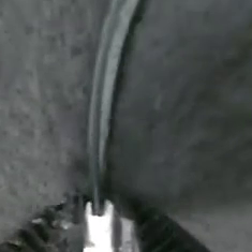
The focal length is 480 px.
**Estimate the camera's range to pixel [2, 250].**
roughly 10.5 centimetres

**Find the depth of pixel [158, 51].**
roughly 9.2 centimetres

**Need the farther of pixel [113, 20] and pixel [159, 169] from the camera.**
pixel [159, 169]

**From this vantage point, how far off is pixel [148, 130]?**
roughly 10.4 centimetres

